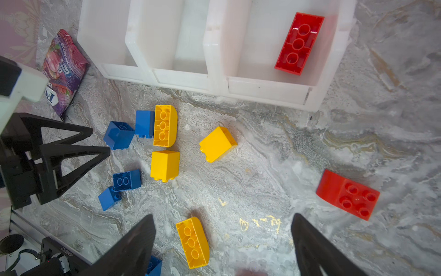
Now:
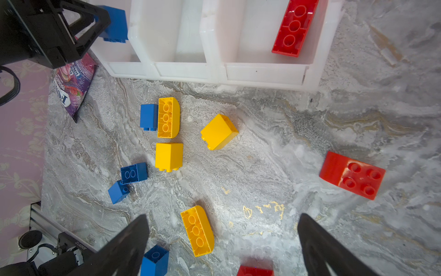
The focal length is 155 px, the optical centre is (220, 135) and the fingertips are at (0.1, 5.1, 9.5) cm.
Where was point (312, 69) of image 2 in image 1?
[315, 91]
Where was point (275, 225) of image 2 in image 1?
[271, 238]
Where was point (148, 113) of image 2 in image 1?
[143, 120]
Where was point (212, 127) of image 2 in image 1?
[211, 139]
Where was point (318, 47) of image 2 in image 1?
[324, 71]
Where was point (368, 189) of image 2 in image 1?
[364, 210]
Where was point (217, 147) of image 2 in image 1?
[215, 160]
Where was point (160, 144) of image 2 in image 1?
[157, 153]
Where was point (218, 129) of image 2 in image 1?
[218, 143]
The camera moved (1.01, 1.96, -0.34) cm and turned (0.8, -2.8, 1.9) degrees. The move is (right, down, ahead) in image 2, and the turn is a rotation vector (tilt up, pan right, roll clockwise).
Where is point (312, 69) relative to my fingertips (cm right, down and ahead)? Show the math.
Same point in image 1: (315, 91)
Lens distortion: small, but non-square pixels can throw off triangulation
Depth: about 15.8 cm
Right of the camera: about 9.3 cm
Down from the camera: about -6.3 cm
From the fingertips = (right, down, depth) - fingertips = (9.3, -6.3, 15.8) - (0.1, 5.1, 9.5) = (9.2, -11.4, 6.3) cm
Is that point where the fingertips would close? no
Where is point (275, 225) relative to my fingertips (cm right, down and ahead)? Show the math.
Same point in image 1: (271, 238)
Lens distortion: small
With the camera's turn undone = (271, 238) rotated by (-0.8, 2.8, -1.9) degrees = (284, 241)
Disparity in y = 241 - 225 = 16 px
Pixels from centre = 241 - 135 = 106 px
Depth = (focal length * move down - pixels from centre * move ahead) / disparity = (155 * 1.96 - 106 * (-0.34)) / 16 = (303.8 - (-36.04)) / 16 = 339.84 / 16 = 21.2 cm
Right of the camera: about 7.6 cm
Down from the camera: about 11.4 cm
From the fingertips = (right, down, depth) - fingertips = (7.6, 11.4, 21.2) - (0.1, 5.1, 9.5) = (7.5, 6.3, 11.7) cm
Is that point where the fingertips would close? no
